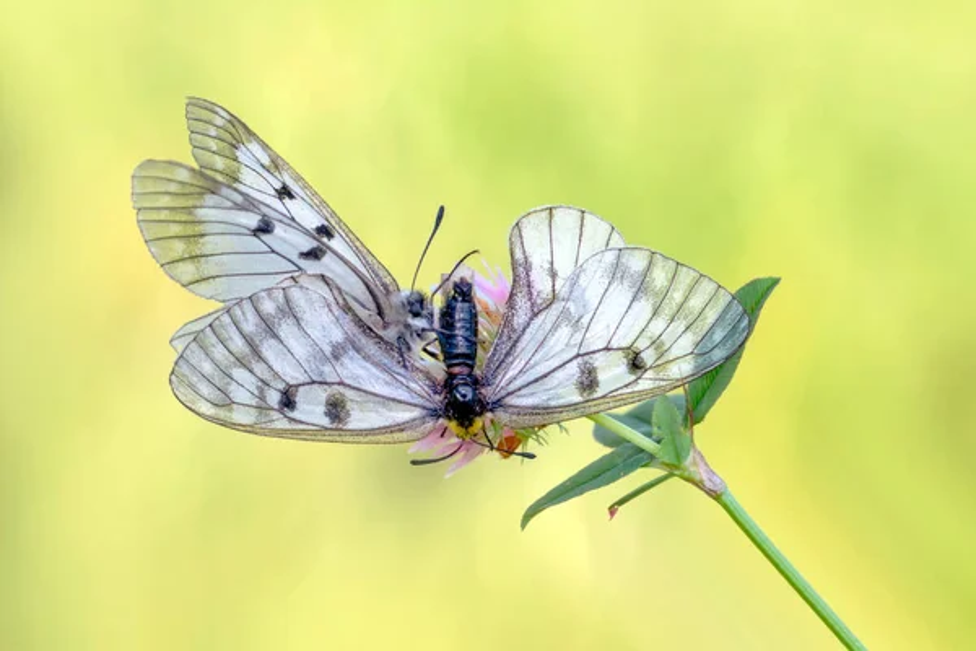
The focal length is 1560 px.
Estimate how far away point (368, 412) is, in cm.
15.1
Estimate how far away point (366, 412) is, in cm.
15.1
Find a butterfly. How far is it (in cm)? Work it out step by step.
Pixel: (522, 378)
Edge pixels: (176, 393), (742, 310)
Apparent size = sqrt((742 - 176)^2 + (393 - 310)^2) = 572 px
Actual size: about 5.5 cm
Distance = focal length * actual size / apparent size = 1560 * 5.5 / 572 = 15.0 cm
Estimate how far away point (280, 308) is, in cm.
15.3
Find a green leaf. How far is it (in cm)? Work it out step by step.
Pixel: (727, 368)
Edge pixels: (695, 422), (766, 279)
Apparent size = sqrt((766 - 695)^2 + (422 - 279)^2) = 160 px
Actual size: about 1.7 cm
Distance = focal length * actual size / apparent size = 1560 * 1.7 / 160 = 16.6 cm
